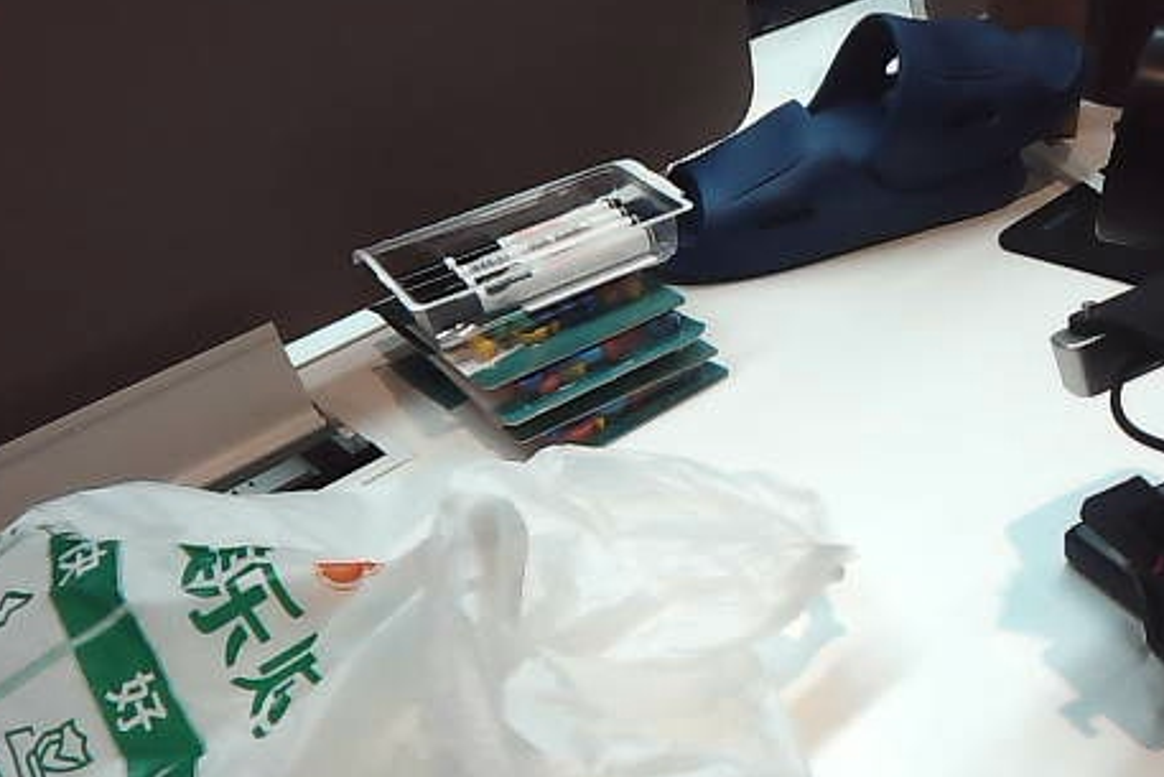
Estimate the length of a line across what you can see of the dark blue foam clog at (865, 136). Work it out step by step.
True size ≈ 13.0 cm
Edge pixels: (840, 48), (894, 234)
Apparent size = √((894 - 840)² + (234 - 48)²) = 194 px
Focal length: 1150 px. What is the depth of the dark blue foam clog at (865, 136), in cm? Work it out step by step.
Distance from the camera = focal length × true size / apparent size = 1150 × 13.0 / 194 = 77.1 cm
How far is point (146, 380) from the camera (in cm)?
63.4
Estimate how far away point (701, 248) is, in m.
0.739
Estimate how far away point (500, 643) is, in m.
0.270
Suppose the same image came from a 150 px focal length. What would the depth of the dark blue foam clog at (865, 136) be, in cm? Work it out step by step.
Distance from the camera = focal length × true size / apparent size = 150 × 13.0 / 194 = 10.1 cm
